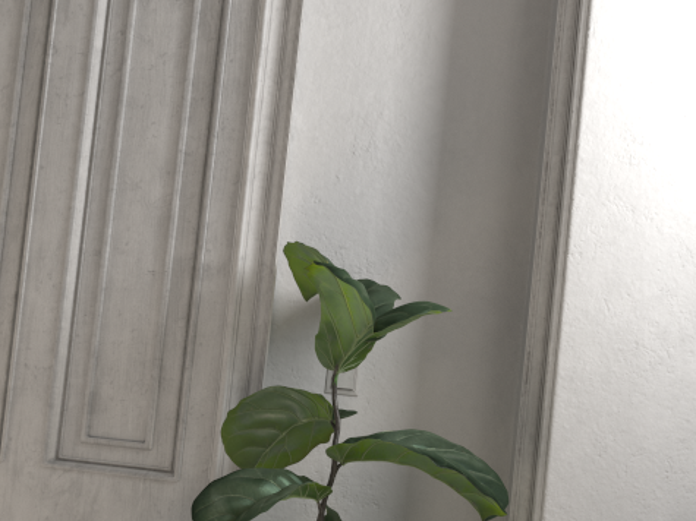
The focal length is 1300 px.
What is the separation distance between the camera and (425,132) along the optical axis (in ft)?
10.6

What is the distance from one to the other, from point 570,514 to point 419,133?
3.33 feet

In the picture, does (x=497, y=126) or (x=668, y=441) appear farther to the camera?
(x=497, y=126)

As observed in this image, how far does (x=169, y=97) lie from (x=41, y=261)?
53 cm

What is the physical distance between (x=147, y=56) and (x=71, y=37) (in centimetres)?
22

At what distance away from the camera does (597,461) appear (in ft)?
9.12

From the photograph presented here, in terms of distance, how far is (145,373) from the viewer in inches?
126

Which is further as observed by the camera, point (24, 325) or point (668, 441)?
point (24, 325)

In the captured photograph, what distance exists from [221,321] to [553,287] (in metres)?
0.80

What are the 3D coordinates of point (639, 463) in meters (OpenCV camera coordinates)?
(0.63, 0.44, 2.79)

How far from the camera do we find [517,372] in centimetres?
316

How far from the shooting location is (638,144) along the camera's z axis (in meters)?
2.88

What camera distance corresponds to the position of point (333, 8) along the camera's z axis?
325cm

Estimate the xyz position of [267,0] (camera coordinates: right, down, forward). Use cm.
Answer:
(-20, -63, 322)

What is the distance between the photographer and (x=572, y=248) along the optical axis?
2840mm

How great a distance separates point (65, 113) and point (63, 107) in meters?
0.02

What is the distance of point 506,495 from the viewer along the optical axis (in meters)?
2.71

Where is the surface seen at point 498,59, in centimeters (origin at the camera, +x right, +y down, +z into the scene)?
(37, -49, 326)

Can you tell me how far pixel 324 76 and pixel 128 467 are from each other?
1072mm

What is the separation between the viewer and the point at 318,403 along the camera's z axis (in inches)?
110
